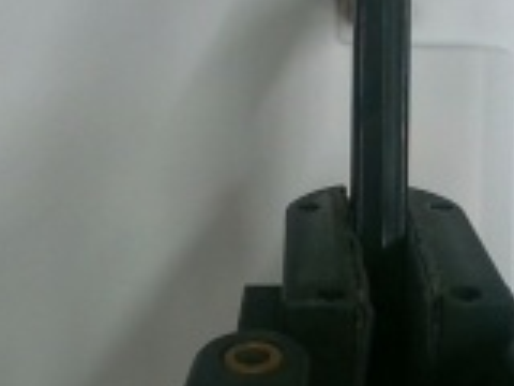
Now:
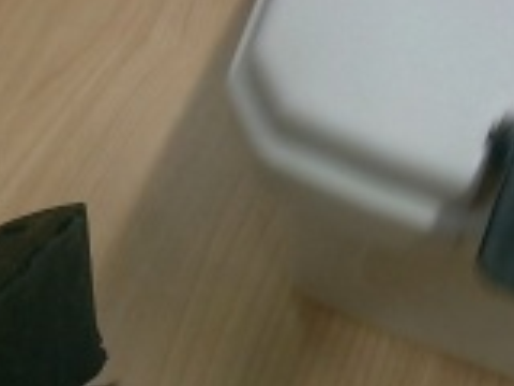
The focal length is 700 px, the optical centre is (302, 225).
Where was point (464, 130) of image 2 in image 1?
out of view
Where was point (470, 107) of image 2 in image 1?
out of view
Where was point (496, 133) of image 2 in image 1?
out of view
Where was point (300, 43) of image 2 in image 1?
out of view
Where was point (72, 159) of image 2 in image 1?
out of view
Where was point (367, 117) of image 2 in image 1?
out of view
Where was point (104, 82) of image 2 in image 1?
out of view
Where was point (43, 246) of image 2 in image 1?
on the gripper
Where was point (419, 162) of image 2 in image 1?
out of view
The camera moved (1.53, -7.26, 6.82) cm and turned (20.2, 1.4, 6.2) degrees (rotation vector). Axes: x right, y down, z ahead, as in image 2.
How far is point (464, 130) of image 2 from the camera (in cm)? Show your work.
Match in image 1: out of view, so can't triangulate
Depth by eye ≈ 13.1 cm
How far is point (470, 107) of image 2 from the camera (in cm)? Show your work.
Match in image 1: out of view, so can't triangulate
Depth by eye ≈ 13.2 cm
